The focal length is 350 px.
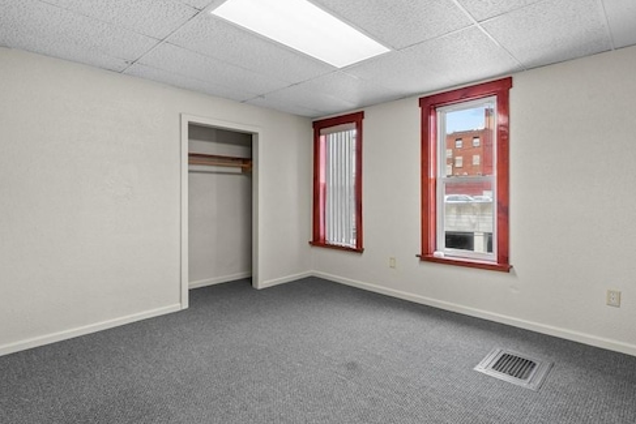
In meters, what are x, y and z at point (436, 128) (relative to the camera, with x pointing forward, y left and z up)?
(3.65, -1.32, 0.92)

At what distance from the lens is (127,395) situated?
2240 millimetres

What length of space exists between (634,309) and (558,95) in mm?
1777

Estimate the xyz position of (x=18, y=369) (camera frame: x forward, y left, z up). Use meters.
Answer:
(2.63, 2.02, -1.08)

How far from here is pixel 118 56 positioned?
2.94 metres

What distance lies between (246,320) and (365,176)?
2.14 m

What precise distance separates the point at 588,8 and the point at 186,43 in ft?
8.86

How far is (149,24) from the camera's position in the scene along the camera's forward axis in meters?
2.36

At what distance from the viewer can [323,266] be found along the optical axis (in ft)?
16.3

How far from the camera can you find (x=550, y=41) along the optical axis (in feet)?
7.57

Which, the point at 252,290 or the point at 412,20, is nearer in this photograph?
the point at 412,20

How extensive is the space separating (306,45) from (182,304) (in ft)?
9.39

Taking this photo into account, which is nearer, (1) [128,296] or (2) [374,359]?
(2) [374,359]

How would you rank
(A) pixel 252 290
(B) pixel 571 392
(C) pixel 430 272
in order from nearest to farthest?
(B) pixel 571 392
(C) pixel 430 272
(A) pixel 252 290

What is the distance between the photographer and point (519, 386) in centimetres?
209

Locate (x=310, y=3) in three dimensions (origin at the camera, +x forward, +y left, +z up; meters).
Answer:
(2.03, 0.04, 1.24)

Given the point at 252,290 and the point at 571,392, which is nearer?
the point at 571,392

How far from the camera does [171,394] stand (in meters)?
2.24

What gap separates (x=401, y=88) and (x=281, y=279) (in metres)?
2.91

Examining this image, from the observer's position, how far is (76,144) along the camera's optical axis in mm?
3156

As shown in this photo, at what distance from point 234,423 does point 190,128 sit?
364 centimetres

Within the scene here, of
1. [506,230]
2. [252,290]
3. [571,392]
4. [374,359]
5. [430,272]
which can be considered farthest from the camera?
[252,290]

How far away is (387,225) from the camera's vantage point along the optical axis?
4.10 m
